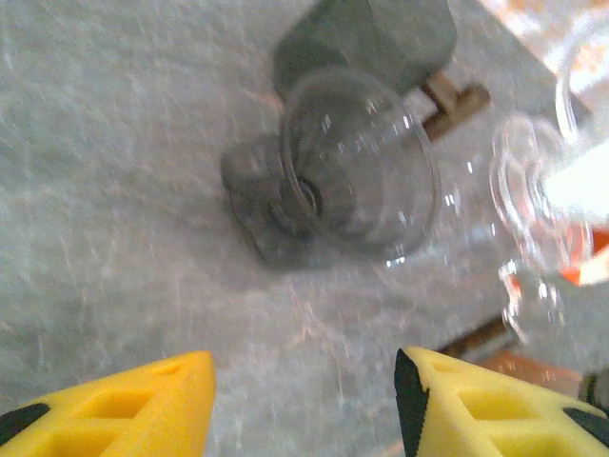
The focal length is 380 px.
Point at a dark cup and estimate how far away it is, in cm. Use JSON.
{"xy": [366, 38], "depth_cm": 20.7}
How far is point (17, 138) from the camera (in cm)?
18.5
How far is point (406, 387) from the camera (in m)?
0.084
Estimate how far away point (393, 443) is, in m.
0.261
